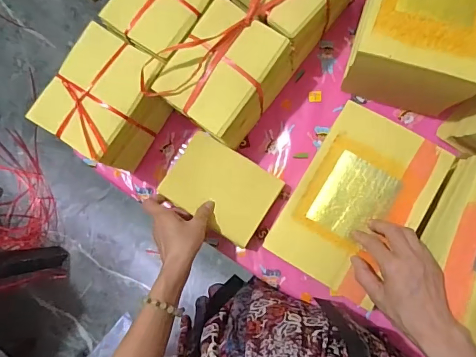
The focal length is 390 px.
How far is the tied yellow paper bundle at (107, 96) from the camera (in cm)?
58.9
